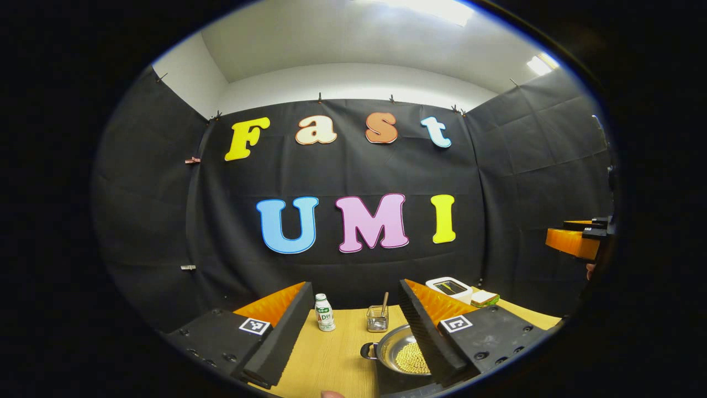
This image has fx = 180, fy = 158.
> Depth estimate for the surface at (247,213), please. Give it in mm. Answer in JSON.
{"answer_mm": 811}
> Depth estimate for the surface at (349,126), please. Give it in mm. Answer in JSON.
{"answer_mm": 938}
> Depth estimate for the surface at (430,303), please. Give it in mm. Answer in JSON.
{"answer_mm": 93}
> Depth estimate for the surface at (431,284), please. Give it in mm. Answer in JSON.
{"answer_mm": 556}
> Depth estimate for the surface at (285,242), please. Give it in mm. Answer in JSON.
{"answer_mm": 816}
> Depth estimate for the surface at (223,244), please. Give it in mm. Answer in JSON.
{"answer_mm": 751}
